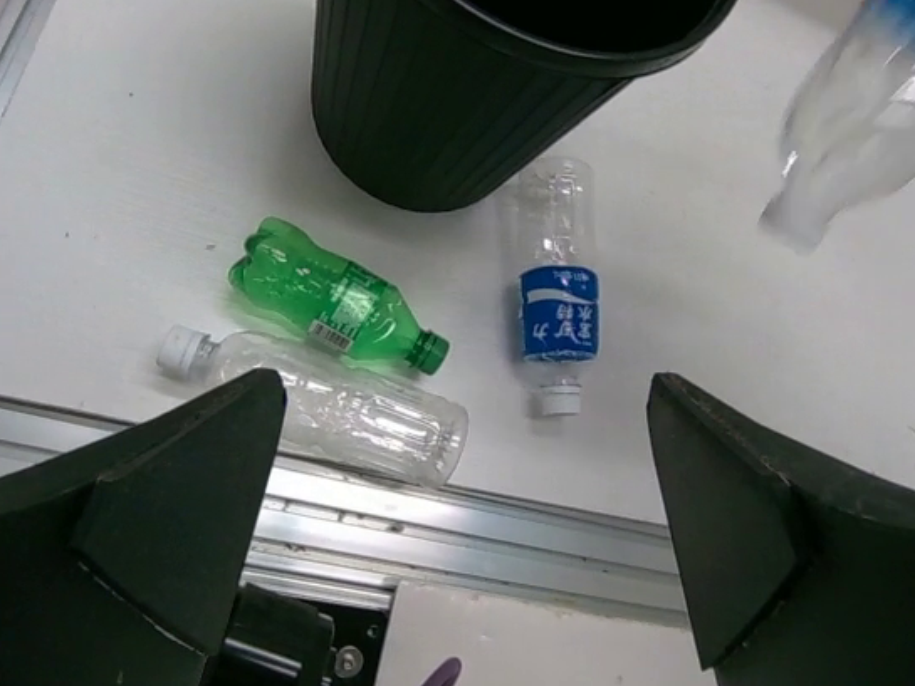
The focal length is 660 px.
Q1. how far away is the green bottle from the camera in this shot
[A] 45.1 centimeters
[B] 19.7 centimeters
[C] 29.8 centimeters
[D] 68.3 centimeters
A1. [A]

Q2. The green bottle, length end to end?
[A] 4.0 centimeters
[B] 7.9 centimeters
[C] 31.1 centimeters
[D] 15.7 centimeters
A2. [D]

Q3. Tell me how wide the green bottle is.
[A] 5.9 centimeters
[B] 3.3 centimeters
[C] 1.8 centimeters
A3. [A]

